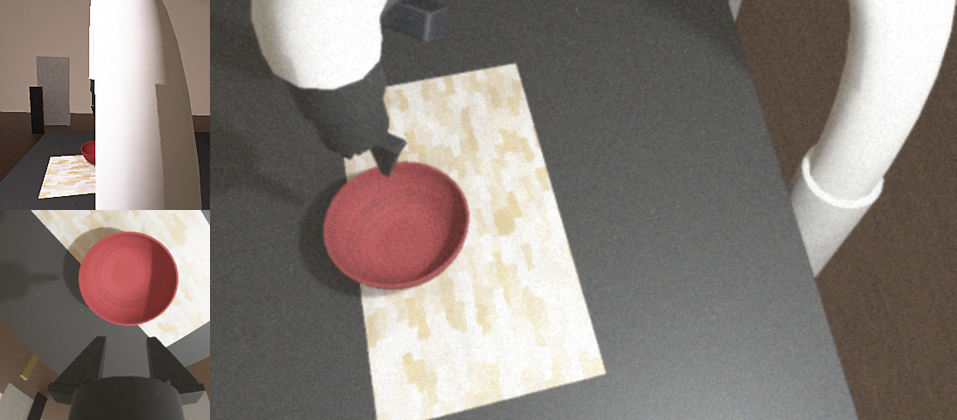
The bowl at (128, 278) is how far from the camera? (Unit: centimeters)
The depth is 25.0 centimeters.
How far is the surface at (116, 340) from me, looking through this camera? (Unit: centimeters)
I'd say 33.0 centimeters.
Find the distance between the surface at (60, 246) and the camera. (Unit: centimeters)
About 24.1 centimeters.
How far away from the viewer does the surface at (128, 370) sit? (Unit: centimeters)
Close to 38.1 centimeters.
